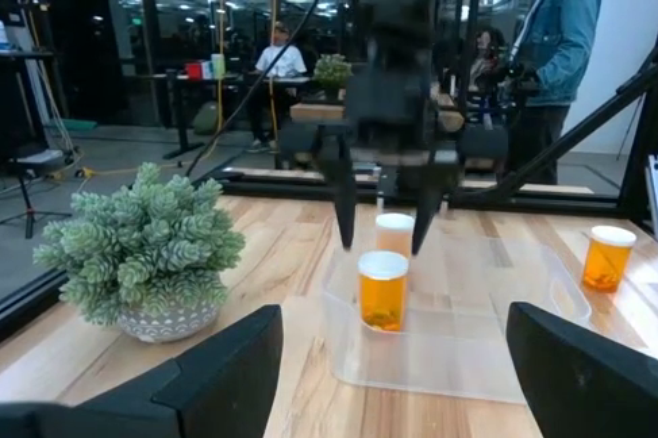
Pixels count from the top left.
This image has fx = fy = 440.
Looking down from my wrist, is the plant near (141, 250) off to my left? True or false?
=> true
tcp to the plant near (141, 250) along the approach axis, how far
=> Looks like 8.7 in.
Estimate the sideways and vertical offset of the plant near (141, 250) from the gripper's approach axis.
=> It's 7.1 in to the left and 2.4 in down in the gripper's frame.
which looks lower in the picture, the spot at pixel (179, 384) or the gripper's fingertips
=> In the picture, the spot at pixel (179, 384) appears lower than the gripper's fingertips.
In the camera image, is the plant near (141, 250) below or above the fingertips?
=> The plant near (141, 250) appears above the fingertips in the camera image.
